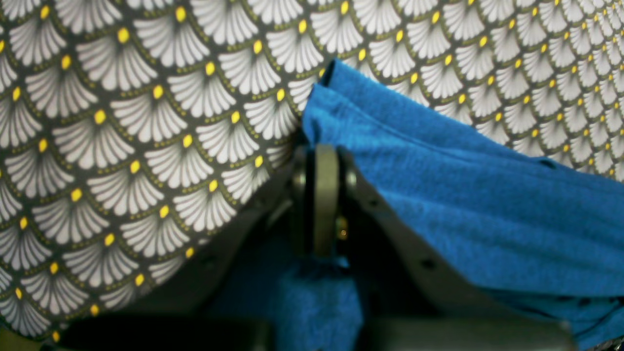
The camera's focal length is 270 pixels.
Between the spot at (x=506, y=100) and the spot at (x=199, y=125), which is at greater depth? The spot at (x=506, y=100)
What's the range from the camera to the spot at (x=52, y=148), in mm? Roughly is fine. About 127 millimetres
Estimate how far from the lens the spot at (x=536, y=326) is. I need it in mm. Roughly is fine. About 40 millimetres
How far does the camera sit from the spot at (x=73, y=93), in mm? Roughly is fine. About 126 millimetres
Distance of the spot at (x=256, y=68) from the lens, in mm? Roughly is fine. About 147 millimetres
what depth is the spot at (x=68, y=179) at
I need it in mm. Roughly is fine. About 130 millimetres
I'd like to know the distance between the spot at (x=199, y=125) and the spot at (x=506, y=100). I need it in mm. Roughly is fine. About 213 millimetres
